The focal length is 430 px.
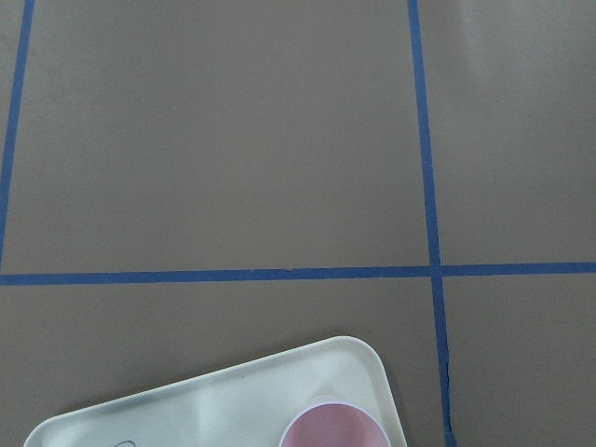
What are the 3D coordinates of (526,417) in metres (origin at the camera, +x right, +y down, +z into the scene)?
(0.193, 0.162, 0.365)

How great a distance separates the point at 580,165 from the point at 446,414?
26.5 cm

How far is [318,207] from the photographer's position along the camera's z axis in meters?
0.40

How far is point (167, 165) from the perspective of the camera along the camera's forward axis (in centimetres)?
41.0

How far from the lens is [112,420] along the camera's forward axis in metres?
0.36

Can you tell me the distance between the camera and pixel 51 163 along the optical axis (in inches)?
16.15

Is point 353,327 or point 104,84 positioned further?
point 104,84

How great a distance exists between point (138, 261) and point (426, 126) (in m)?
0.30

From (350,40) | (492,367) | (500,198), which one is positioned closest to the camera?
(492,367)

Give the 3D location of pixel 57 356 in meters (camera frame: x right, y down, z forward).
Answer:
(-0.209, 0.113, 0.374)

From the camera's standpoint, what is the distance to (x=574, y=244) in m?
0.40

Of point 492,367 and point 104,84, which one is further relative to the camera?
point 104,84

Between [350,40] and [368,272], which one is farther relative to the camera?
[350,40]

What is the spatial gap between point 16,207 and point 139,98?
15.3 cm

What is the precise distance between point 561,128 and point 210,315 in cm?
37.7

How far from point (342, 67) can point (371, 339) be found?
26.4cm

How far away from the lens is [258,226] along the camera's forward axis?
399 mm

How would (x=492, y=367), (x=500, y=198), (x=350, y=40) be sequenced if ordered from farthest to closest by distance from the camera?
(x=350, y=40) > (x=500, y=198) > (x=492, y=367)

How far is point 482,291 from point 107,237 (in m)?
0.34

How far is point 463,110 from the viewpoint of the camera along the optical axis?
42.3 cm

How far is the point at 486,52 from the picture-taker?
436mm

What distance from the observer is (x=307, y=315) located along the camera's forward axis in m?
0.38

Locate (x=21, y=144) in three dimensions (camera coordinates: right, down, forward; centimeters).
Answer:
(-26.5, -7.8, 41.4)
